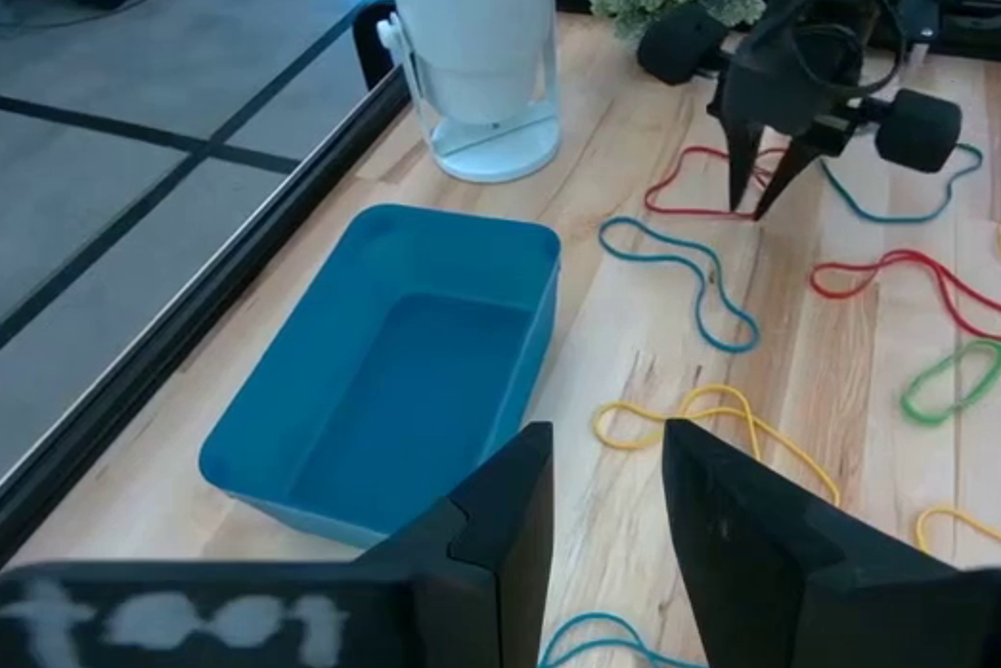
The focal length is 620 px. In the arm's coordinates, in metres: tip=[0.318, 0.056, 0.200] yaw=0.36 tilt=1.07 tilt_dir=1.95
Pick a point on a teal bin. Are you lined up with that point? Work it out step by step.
Teal bin: pixel (381, 400)
Going straight down, the gripper lands: below the image
Offset right in the image ≈ -0.121 m
Offset up in the image ≈ 0.156 m
Image right, in the arm's axes = (cos(yaw), sin(yaw)) = (cos(0.36), sin(0.36)) = (0.936, 0.352)
Image up, in the arm's axes = (-sin(yaw), cos(yaw)) = (-0.352, 0.936)
Move = offset right × image right + offset up × image up = -0.121 × (0.936, 0.352) + 0.156 × (-0.352, 0.936) = (-0.168, 0.103) m
Target = tip + move = (0.318, 0.056) + (-0.168, 0.103) = (0.150, 0.159) m
Distance to move = √((-0.168)² + 0.103²) = 0.197 m
Lined up (within 0.02 m)? 0.197 ≥ 0.02, so no
